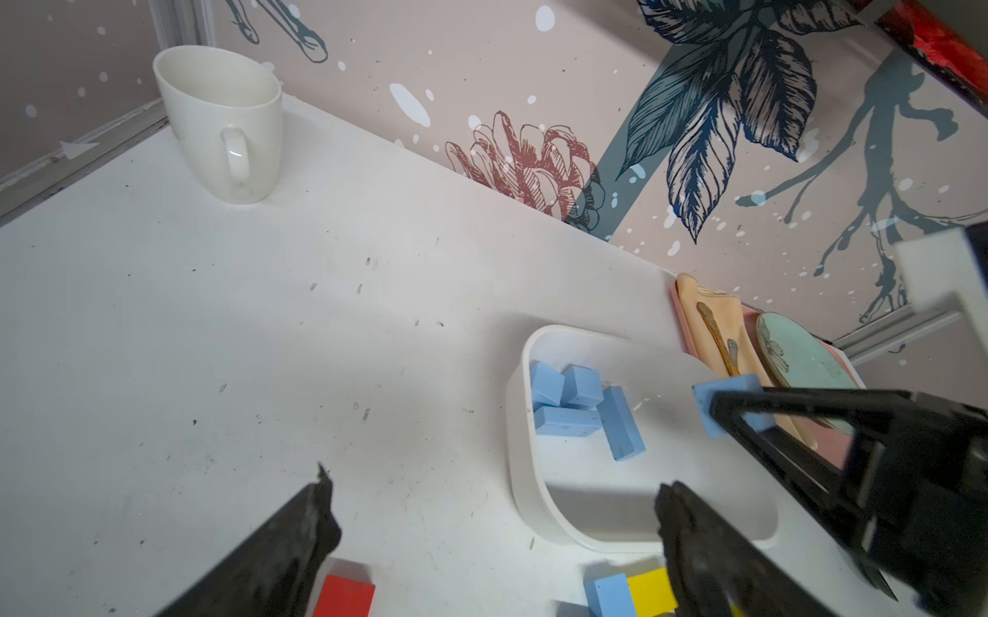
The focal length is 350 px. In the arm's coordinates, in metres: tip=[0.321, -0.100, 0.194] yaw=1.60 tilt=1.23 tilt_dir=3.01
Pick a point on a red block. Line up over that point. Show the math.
Red block: at (345, 596)
Where the gripper would land: (376, 571)
Error right in the picture ≈ -0.017 m
Error up in the picture ≈ -0.012 m
Picture right, in the arm's axes = (cos(yaw), sin(yaw)) = (cos(1.60), sin(1.60)) = (-0.029, 1.000)
Picture up, in the arm's axes = (-sin(yaw), cos(yaw)) = (-1.000, -0.029)
Move = error right × picture right + error up × picture up = -0.017 × (-0.029, 1.000) + (-0.012) × (-1.000, -0.029) = (0.012, -0.017) m
New position = tip + move = (0.321, -0.100) + (0.012, -0.017) = (0.333, -0.117) m
Distance to move = √(0.012² + (-0.017)²) = 0.021 m
Lined up already (within 0.02 m)? 0.021 ≥ 0.02, so no
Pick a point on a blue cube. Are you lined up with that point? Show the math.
Blue cube: at (547, 380)
Where the gripper would land: (376, 571)
Error right in the picture ≈ 0.120 m
Error up in the picture ≈ 0.137 m
Picture right, in the arm's axes = (cos(yaw), sin(yaw)) = (cos(1.60), sin(1.60)) = (-0.029, 1.000)
Picture up, in the arm's axes = (-sin(yaw), cos(yaw)) = (-1.000, -0.029)
Move = error right × picture right + error up × picture up = 0.120 × (-0.029, 1.000) + 0.137 × (-1.000, -0.029) = (-0.140, 0.116) m
New position = tip + move = (0.321, -0.100) + (-0.140, 0.116) = (0.181, 0.016) m
Distance to move = √((-0.140)² + 0.116²) = 0.182 m
Lined up (within 0.02 m)? 0.182 ≥ 0.02, so no
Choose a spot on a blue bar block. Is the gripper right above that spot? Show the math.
Blue bar block: at (625, 442)
Where the gripper would land: (376, 571)
Error right in the picture ≈ 0.204 m
Error up in the picture ≈ 0.097 m
Picture right, in the arm's axes = (cos(yaw), sin(yaw)) = (cos(1.60), sin(1.60)) = (-0.029, 1.000)
Picture up, in the arm's axes = (-sin(yaw), cos(yaw)) = (-1.000, -0.029)
Move = error right × picture right + error up × picture up = 0.204 × (-0.029, 1.000) + 0.097 × (-1.000, -0.029) = (-0.103, 0.201) m
New position = tip + move = (0.321, -0.100) + (-0.103, 0.201) = (0.218, 0.101) m
Distance to move = √((-0.103)² + 0.201²) = 0.226 m
Lined up (within 0.02 m)? 0.226 ≥ 0.02, so no
